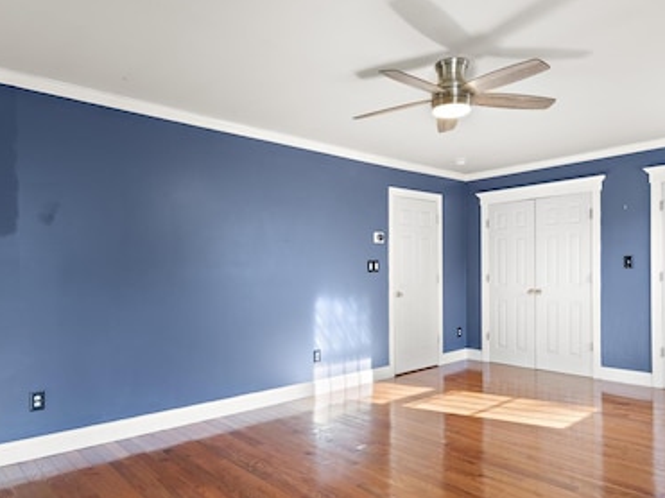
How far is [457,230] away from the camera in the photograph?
679 centimetres

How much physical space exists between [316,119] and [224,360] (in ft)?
7.46

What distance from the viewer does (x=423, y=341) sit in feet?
20.4

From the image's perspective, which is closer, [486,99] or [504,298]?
[486,99]

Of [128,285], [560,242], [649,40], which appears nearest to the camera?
[649,40]

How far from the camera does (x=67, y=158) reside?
3522 millimetres

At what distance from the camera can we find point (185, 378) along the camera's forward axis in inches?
158

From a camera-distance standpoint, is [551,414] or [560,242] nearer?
[551,414]

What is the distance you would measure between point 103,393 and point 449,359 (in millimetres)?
4444

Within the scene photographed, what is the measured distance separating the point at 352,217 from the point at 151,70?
268 centimetres

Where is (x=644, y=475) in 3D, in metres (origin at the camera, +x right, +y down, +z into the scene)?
(1.90, 1.39, 2.96)

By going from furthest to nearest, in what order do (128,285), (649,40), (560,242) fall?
(560,242) → (128,285) → (649,40)

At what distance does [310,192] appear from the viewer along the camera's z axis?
506 cm

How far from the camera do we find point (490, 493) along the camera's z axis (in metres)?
2.74

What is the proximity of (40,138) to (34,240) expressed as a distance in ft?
2.34

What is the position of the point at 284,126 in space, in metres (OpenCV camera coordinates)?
(-0.45, -1.11, 4.57)

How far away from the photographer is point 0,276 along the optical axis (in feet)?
10.5

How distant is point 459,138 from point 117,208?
10.9 feet

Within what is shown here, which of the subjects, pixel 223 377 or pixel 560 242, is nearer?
pixel 223 377

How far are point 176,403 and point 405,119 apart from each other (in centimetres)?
312

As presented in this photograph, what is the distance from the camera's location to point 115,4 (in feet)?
8.27

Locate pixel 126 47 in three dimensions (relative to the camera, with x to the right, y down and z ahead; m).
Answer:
(-1.24, -1.20, 2.98)

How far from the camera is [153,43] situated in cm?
294
